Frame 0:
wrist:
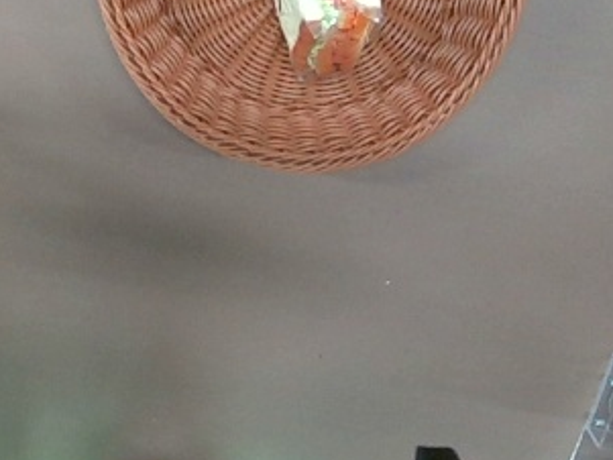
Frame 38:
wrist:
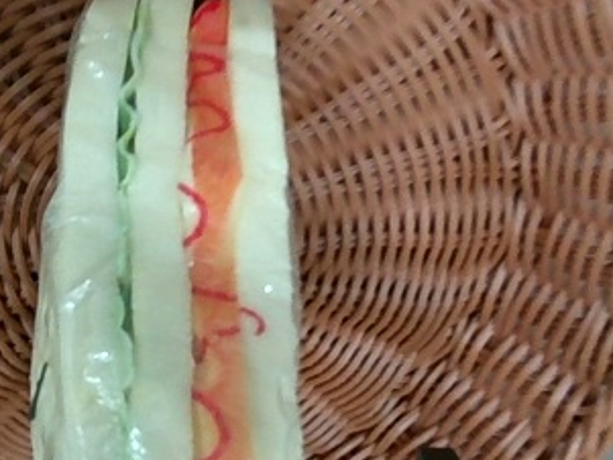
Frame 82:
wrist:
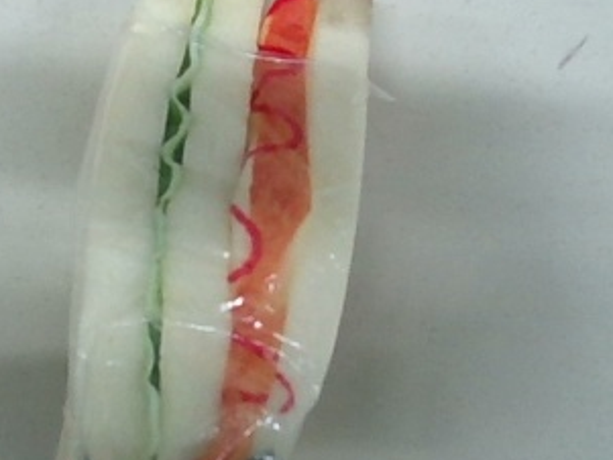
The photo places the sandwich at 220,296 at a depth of 12 centimeters.
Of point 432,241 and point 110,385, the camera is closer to point 110,385.
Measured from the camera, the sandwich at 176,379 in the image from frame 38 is 15 centimeters away.
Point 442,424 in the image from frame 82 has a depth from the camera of 23 centimeters.
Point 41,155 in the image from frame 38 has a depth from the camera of 22 centimeters.
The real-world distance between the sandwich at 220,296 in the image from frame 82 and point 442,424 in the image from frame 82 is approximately 12 centimeters.
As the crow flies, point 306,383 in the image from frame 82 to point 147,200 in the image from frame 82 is 4 centimeters.
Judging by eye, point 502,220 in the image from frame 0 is 65 centimeters from the camera.
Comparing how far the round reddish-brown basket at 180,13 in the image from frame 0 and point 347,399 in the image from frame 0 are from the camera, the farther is point 347,399 in the image from frame 0.
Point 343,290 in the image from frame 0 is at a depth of 67 centimeters.
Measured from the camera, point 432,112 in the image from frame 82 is 20 centimeters away.
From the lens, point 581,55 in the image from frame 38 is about 21 centimeters away.
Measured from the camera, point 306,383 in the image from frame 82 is 13 centimeters away.
